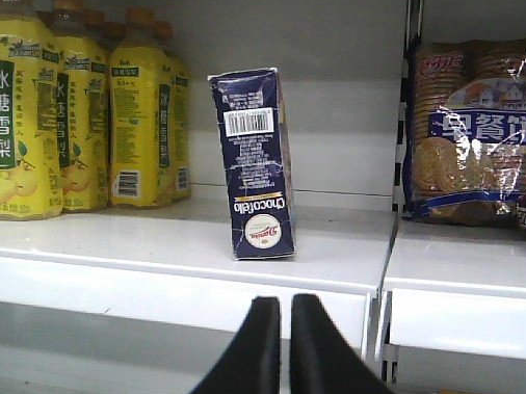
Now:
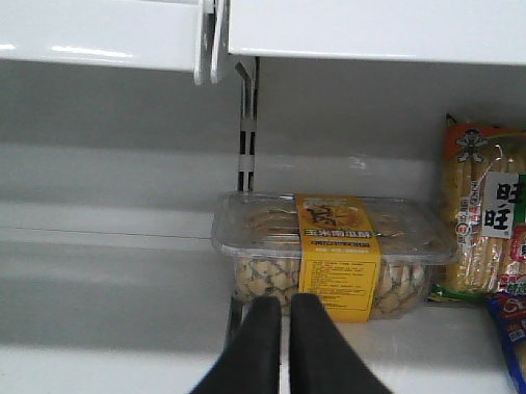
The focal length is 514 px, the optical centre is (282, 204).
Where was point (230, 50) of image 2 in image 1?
[391, 342]
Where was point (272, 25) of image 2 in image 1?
[427, 323]
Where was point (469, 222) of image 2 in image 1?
out of view
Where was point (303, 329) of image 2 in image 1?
on the gripper
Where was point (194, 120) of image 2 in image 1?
hidden
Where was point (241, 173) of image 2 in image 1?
[385, 362]
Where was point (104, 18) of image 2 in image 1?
hidden
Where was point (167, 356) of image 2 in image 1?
out of view
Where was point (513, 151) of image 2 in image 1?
out of view
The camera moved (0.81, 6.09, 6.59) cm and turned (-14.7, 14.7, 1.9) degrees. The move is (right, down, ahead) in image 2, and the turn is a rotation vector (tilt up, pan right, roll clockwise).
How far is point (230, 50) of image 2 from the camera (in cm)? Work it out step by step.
Same point in image 1: (391, 342)
Lens distortion: small
Without the rotation = (391, 342) rotated by (14.7, -14.7, -1.9) degrees = (258, 204)
Shift in y = 204 - 50 = 154 px
Pixels from centre = 204 - 204 = 0 px
Depth = (focal length * move down - pixels from centre * move ahead) / shift = (514 * 6.09 - 0 * 6.59) / 154 = (3130.26 - 0) / 154 = 3130.26 / 154 = 20.3 cm
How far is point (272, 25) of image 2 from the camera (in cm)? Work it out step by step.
Same point in image 1: (427, 323)
Lens distortion: small
Without the rotation = (427, 323) rotated by (14.7, -14.7, -1.9) degrees = (291, 184)
Shift in y = 184 - 25 = 159 px
Pixels from centre = 184 - 204 = -20 px
Depth = (focal length * move down - pixels from centre * move ahead) / shift = (514 * 6.09 - (-20) * 6.59) / 159 = (3130.26 - (-131.8)) / 159 = 3262.06 / 159 = 20.5 cm
